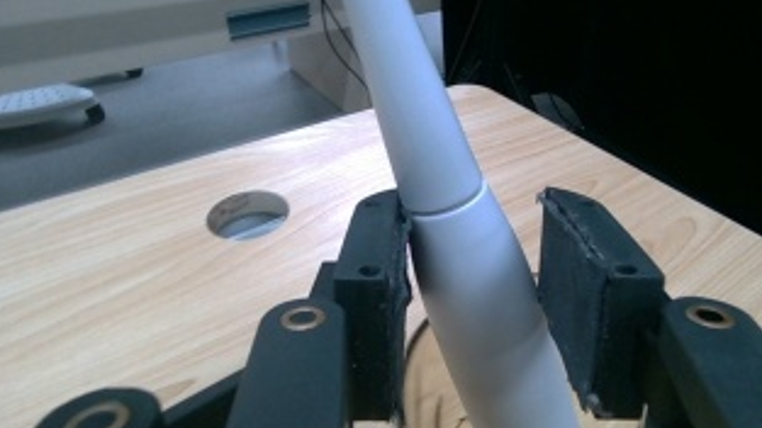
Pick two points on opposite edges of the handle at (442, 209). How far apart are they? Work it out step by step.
Physical size ~ 1.6 cm
Opposite edges: (409, 221), (492, 192)
Size in pixels = sqrt((492 - 409)**2 + (221 - 192)**2) = 88 px
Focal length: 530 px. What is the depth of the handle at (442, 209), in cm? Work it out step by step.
Depth = focal length * physical size / size in pixels = 530 * 1.6 / 88 = 9.6 cm
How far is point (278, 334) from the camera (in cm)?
6.6
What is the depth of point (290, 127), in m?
1.623
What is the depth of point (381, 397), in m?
0.077
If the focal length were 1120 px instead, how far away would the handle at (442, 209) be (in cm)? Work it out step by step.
Depth = focal length * physical size / size in pixels = 1120 * 1.6 / 88 = 20.4 cm
